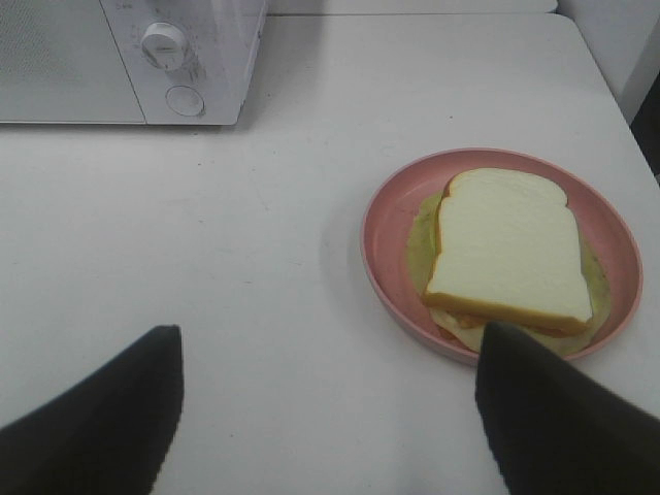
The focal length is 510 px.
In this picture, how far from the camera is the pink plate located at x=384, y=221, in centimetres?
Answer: 44.2 cm.
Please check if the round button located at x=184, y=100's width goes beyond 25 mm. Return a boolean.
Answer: True
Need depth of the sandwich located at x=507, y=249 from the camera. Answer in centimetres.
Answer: 36.8 cm.
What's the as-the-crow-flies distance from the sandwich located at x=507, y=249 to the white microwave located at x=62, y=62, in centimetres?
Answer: 41.9 cm.
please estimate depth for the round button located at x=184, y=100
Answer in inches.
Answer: 19.7 in.
